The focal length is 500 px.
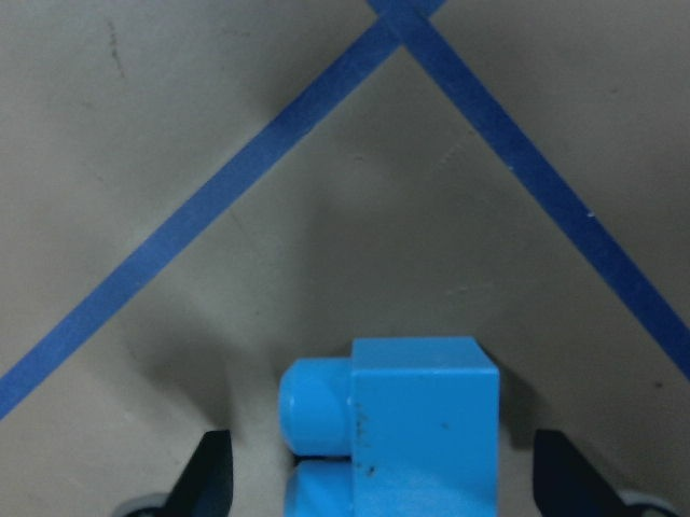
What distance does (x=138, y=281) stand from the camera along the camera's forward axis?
0.155m

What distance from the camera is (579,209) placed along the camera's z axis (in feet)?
0.492

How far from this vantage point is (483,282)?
0.503 feet

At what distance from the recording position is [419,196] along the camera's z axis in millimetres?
151

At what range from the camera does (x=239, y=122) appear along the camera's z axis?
0.489ft

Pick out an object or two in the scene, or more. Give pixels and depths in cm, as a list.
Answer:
- blue block [426, 409]: 12.5 cm

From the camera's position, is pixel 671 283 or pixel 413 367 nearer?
pixel 413 367

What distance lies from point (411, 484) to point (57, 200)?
0.132 metres

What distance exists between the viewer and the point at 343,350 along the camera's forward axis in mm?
157

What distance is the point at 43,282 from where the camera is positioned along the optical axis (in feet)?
0.512

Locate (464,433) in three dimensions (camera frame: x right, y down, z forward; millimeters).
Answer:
(29, 43, 126)

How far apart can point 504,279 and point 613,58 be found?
0.234 ft

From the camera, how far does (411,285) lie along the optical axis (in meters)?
0.154

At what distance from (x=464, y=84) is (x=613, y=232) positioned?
6.3cm

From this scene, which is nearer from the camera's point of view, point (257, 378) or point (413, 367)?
point (413, 367)

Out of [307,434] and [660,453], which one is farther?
[660,453]

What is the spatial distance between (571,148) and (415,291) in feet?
0.206

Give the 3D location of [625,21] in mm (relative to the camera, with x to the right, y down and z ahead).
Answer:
(80, -69, 143)
